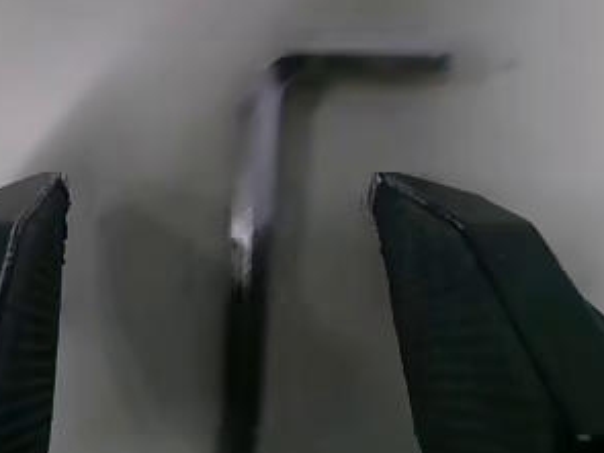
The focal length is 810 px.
Seen from the camera, the surface at (199, 167) lies at a depth of 4.1 inches.
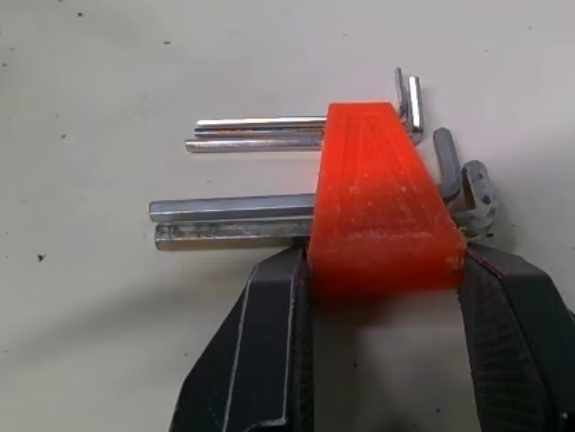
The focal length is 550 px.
Seen from the camera, the surface at (79, 35) lies at a depth of 5.5 inches.
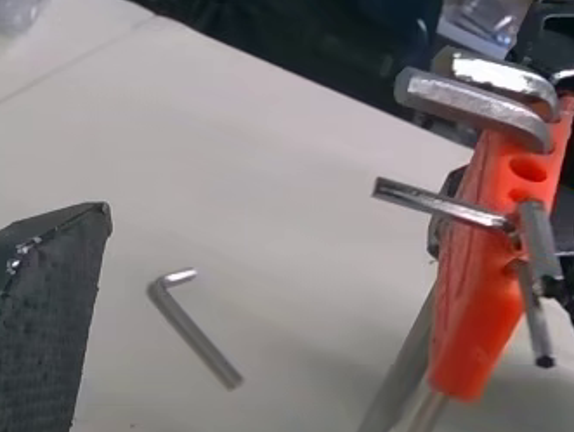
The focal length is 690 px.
Seen from the camera, the surface at (496, 68) lies at a depth of 4.3 inches.
